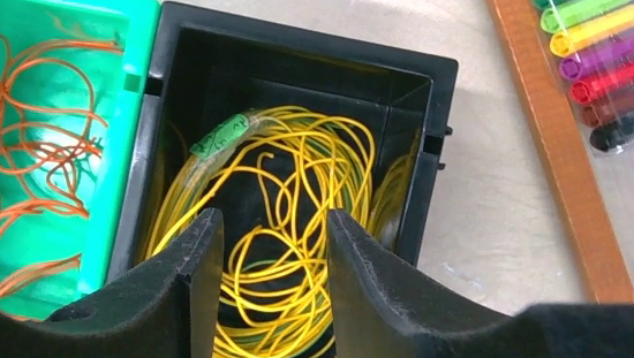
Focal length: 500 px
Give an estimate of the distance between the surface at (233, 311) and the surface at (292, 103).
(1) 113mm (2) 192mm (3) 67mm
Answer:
1
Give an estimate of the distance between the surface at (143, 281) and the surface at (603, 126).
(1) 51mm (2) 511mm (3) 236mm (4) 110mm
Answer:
3
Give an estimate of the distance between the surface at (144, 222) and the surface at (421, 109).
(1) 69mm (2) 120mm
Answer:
2
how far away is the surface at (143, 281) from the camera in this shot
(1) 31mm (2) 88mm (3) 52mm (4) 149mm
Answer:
2
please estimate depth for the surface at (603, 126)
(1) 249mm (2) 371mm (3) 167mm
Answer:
1
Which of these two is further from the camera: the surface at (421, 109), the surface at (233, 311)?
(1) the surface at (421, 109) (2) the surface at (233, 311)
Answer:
2
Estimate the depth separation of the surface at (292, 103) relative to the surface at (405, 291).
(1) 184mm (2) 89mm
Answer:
1
